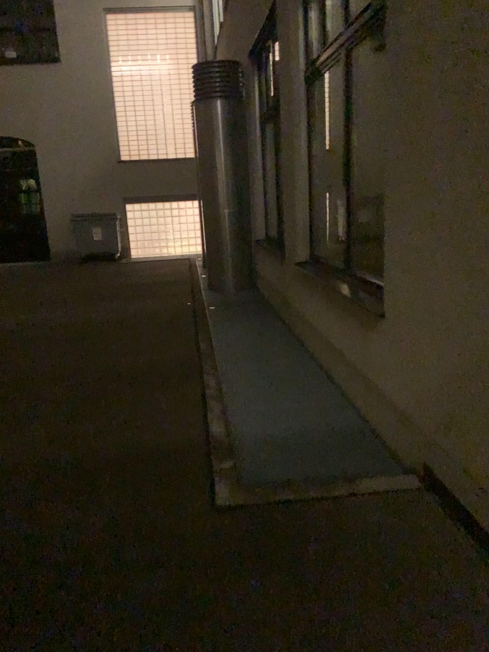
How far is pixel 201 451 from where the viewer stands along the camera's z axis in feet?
11.1

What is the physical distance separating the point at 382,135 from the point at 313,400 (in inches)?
86.8

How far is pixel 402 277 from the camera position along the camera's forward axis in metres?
2.91

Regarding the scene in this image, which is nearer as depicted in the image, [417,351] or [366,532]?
[366,532]

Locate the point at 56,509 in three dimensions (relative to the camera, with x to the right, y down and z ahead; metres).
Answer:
(-1.00, 1.01, 2.87)

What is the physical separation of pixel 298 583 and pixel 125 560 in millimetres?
789

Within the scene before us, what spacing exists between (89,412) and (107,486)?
3.93 feet

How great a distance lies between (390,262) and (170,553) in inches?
74.9

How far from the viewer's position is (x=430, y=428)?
2672 mm

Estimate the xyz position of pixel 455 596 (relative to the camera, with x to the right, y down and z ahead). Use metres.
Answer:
(0.81, 1.05, 2.05)

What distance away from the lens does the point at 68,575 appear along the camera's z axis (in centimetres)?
236

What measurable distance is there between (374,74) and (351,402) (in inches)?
108

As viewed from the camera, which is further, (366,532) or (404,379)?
(404,379)

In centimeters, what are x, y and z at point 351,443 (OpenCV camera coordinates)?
(67, 77, 334)

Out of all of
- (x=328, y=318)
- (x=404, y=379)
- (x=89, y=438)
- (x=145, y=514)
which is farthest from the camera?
(x=328, y=318)

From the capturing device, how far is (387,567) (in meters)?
2.25

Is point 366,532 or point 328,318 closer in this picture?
point 366,532

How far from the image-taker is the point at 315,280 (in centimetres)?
486

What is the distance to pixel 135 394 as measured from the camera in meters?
4.44

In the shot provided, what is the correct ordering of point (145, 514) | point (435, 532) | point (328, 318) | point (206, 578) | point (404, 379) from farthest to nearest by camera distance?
point (328, 318)
point (404, 379)
point (145, 514)
point (435, 532)
point (206, 578)

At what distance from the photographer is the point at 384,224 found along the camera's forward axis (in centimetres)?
310

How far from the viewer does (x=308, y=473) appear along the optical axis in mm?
3014

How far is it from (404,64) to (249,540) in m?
2.42
